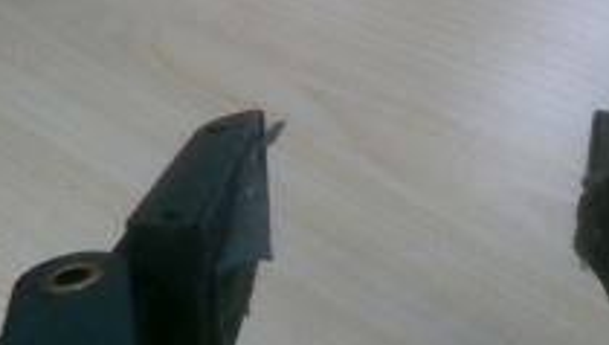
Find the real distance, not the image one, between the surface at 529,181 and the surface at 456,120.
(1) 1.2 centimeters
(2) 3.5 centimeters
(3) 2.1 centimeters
2

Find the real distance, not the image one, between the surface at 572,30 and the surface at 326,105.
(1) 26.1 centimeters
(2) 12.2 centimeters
2

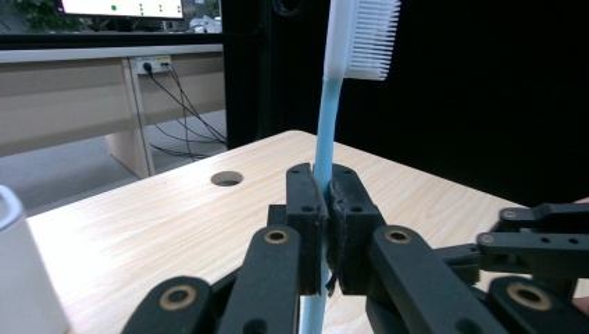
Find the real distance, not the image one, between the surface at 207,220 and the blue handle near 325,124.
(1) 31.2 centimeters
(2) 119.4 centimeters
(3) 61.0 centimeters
1

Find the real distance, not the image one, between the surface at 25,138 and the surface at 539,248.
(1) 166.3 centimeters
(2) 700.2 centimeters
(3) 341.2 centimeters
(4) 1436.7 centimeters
1

